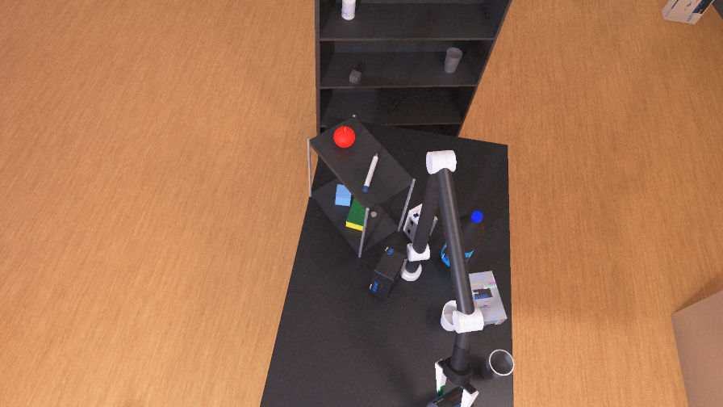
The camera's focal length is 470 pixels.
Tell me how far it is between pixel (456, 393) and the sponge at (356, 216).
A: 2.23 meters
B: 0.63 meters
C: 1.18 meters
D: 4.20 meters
B
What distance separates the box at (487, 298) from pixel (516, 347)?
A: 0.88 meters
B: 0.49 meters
A
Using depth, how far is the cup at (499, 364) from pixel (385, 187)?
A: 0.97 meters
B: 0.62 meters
B
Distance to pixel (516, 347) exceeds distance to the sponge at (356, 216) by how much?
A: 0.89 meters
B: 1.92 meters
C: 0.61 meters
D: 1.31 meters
C
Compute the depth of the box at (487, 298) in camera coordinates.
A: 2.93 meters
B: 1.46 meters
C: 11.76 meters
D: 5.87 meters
B
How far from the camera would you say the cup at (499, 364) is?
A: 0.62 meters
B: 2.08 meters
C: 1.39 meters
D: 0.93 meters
C
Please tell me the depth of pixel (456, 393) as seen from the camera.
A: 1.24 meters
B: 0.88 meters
A
